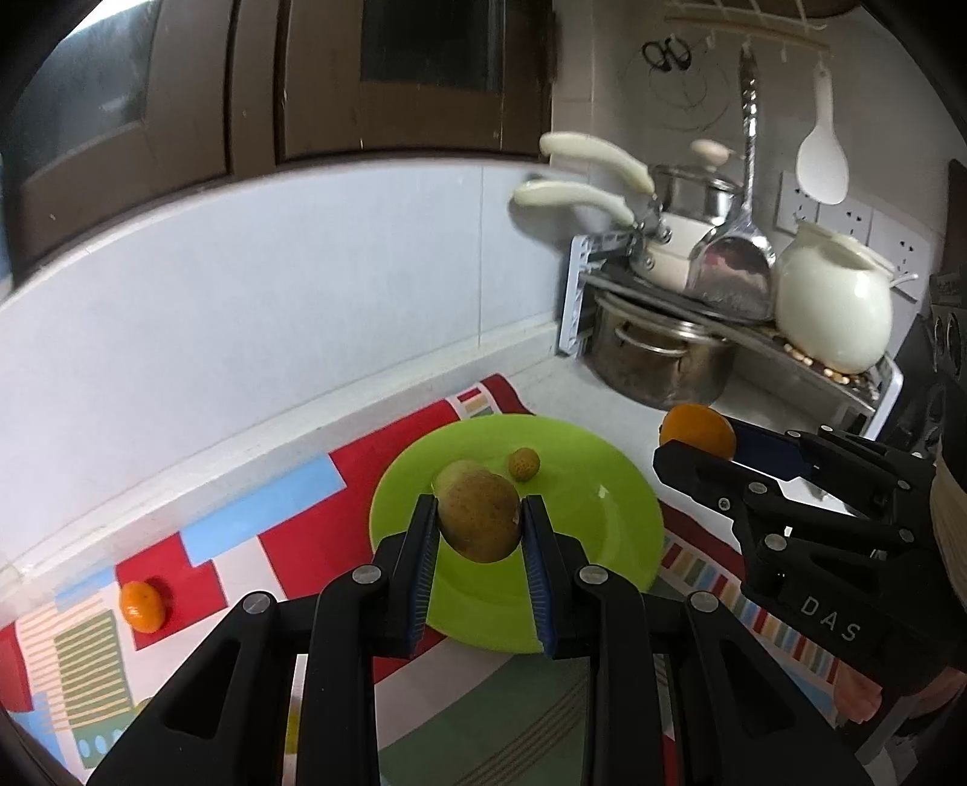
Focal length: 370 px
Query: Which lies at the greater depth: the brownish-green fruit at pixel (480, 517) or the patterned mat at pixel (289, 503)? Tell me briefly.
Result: The patterned mat.
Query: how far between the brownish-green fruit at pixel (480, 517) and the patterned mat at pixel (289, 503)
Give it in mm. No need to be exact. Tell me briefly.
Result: Estimated: 235 millimetres.
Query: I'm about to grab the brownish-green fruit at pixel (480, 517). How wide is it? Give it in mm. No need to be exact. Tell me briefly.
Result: It measures about 24 millimetres.
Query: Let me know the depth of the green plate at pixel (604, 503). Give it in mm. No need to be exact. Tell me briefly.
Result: The green plate at pixel (604, 503) sits about 283 millimetres away.
